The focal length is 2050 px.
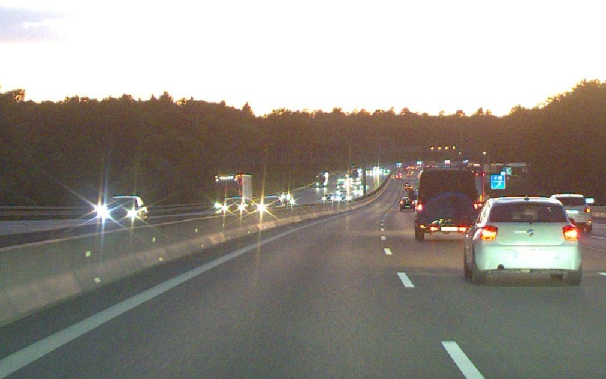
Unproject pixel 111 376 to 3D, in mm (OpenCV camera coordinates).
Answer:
(-1597, 1550, 17184)

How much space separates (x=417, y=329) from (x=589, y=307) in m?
5.37

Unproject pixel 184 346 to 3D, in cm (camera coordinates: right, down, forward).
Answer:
(-118, 155, 2050)

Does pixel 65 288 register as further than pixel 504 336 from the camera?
Yes

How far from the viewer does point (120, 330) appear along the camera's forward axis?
22692 mm

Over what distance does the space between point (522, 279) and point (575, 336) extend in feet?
32.7

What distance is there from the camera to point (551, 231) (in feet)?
103

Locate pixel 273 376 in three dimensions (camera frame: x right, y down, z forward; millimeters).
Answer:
(-249, 1562, 17232)

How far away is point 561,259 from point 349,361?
1289 cm

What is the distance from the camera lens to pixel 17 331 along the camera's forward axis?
22.5 m

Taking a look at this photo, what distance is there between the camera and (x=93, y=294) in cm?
2890

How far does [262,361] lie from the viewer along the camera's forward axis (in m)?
18.8

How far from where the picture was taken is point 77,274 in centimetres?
2860

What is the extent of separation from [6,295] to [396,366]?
610 centimetres

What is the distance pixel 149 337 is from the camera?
21645 millimetres

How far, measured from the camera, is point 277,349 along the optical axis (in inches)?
784

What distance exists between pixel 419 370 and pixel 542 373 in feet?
3.49

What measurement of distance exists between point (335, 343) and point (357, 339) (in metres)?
0.64

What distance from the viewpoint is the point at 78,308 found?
87.0 ft
